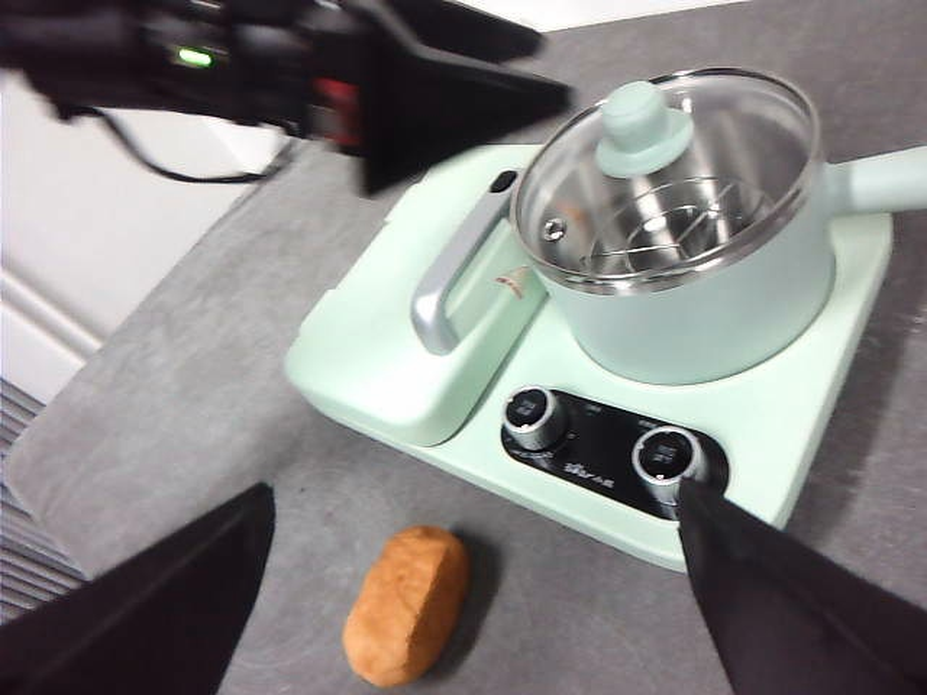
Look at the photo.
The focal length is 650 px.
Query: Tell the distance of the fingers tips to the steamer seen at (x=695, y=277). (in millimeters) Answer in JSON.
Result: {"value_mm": 210}
